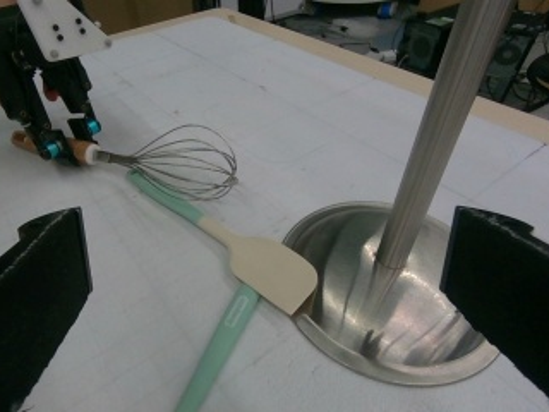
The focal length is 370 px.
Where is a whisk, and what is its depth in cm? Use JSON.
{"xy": [187, 163], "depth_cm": 36.7}
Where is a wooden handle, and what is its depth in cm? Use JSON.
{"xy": [84, 148], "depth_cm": 35.3}
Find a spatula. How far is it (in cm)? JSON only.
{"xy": [277, 273], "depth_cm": 24.9}
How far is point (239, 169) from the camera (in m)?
0.355
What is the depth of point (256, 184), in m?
0.336
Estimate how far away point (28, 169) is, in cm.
37.7
